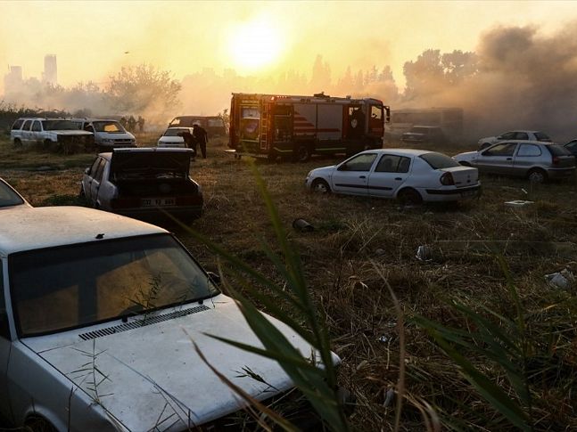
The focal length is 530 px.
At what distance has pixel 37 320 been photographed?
309 centimetres

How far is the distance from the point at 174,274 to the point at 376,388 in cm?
157

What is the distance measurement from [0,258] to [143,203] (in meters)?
5.15

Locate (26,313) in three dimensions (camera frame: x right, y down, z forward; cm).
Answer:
(-154, 57, 310)

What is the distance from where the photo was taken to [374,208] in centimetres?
1116

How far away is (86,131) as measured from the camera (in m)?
24.8

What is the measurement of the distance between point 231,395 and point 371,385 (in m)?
1.15

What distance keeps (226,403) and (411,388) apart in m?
1.21

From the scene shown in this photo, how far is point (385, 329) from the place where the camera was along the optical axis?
4.51m

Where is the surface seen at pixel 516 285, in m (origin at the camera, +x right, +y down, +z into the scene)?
(2.42, 0.74, 5.65)

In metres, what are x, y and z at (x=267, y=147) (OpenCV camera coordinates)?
(-0.84, -2.68, 20.68)

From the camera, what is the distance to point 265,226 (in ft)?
31.1

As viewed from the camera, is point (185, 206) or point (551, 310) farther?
point (185, 206)

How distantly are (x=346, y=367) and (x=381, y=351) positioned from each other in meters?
0.61

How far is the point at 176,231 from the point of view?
374 inches

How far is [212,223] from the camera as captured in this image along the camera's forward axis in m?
10.0

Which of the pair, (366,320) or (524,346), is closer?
(524,346)

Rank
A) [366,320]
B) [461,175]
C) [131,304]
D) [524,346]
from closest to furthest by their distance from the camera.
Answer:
[524,346]
[131,304]
[366,320]
[461,175]

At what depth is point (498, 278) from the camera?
6271 millimetres

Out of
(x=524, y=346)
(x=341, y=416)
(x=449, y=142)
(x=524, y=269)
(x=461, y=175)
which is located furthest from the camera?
(x=449, y=142)

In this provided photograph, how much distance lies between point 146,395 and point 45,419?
59 centimetres

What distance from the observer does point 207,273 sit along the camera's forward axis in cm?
393

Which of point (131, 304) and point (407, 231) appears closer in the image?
point (131, 304)
